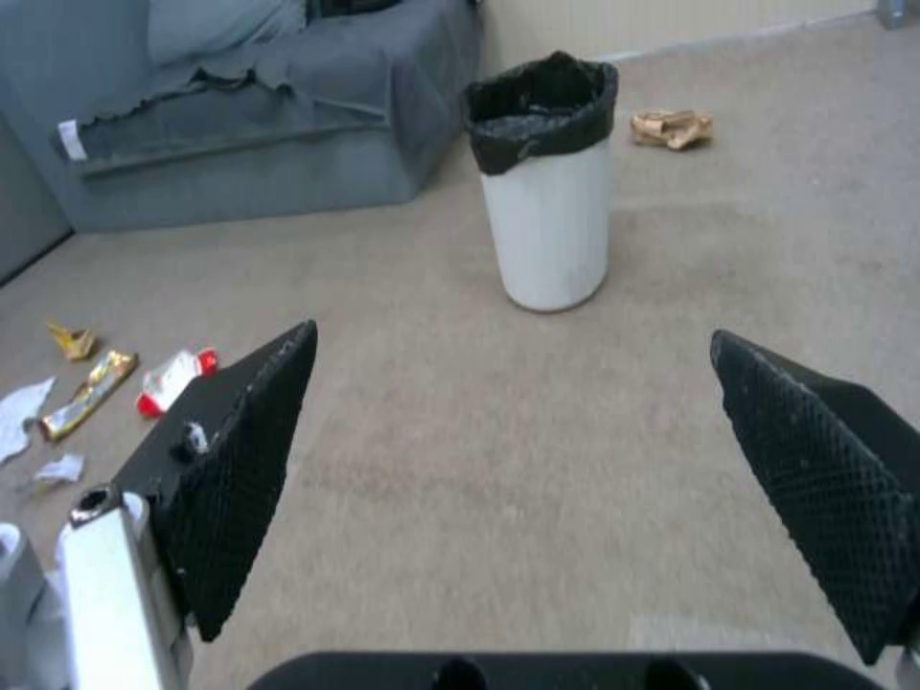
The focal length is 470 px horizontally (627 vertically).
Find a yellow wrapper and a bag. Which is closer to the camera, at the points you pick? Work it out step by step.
Yellow wrapper: pixel (116, 365), depth ~ 103.5 cm
Bag: pixel (573, 92), depth ~ 81.6 cm
Compare the depths: 81.6 < 103.5
Closer: bag
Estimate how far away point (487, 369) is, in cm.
78.0
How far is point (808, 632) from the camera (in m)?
0.444
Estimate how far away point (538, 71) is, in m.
0.827
